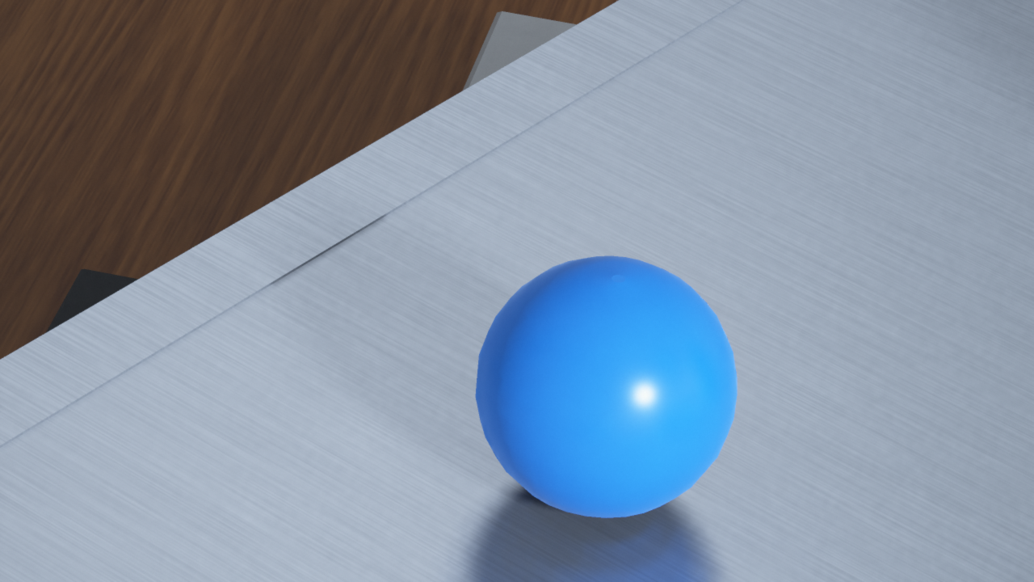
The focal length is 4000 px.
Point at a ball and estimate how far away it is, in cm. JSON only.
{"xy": [606, 386], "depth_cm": 63.3}
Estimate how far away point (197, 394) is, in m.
0.680
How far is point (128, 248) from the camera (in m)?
2.857
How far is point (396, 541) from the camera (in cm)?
65.1
